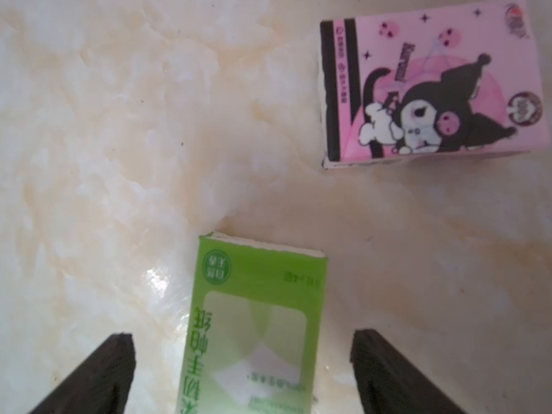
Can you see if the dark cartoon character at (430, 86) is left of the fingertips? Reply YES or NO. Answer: NO
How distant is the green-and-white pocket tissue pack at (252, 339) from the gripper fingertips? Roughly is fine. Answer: roughly 1 cm
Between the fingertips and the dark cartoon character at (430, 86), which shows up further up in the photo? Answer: In the photo, the dark cartoon character at (430, 86) appears further up.
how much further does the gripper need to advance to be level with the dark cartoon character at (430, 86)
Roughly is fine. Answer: Roughly 5 cm ahead of the tips.
